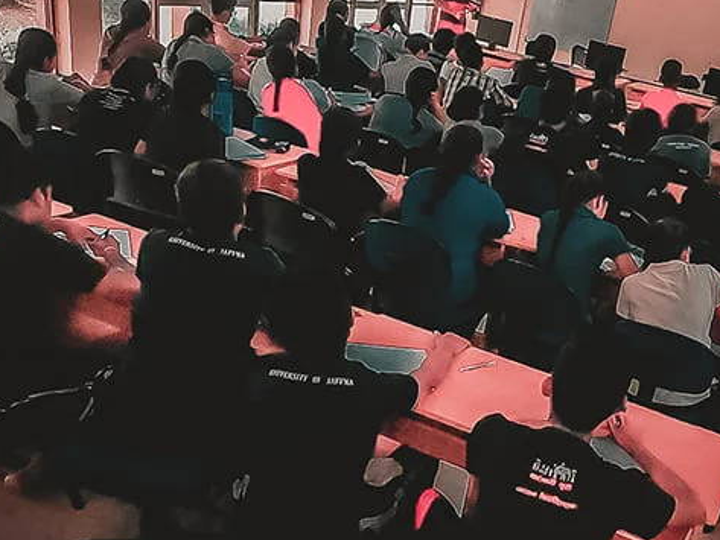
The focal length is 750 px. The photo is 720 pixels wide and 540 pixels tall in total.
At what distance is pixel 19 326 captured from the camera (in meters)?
2.02

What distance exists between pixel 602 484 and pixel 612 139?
399 centimetres

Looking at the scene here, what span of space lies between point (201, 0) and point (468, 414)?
637 centimetres

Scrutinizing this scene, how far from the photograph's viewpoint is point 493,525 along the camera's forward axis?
1558 millimetres

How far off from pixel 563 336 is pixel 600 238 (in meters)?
0.41

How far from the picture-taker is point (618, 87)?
742 centimetres

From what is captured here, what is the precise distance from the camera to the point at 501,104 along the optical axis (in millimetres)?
5977

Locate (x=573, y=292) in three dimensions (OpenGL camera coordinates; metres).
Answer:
(0.80, -0.08, -2.92)

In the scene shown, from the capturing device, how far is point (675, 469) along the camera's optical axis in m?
1.98

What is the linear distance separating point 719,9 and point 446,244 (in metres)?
8.26

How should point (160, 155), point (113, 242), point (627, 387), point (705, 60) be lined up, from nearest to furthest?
point (627, 387)
point (113, 242)
point (160, 155)
point (705, 60)

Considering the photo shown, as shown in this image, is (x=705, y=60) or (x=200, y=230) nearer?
(x=200, y=230)

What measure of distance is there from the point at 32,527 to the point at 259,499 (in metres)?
1.06

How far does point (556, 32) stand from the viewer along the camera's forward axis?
10.5m

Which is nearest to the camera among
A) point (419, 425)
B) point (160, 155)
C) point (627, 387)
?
point (627, 387)

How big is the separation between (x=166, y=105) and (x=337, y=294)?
2556mm

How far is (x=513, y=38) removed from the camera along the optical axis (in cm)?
1083

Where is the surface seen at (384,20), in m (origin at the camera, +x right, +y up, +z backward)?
(0.23, 2.49, -7.40)

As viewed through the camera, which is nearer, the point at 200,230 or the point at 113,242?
the point at 200,230

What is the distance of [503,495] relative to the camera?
1.54 metres

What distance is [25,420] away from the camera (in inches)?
84.4

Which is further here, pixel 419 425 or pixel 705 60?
pixel 705 60

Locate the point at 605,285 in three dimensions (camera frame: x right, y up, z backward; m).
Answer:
(0.96, -0.06, -3.07)
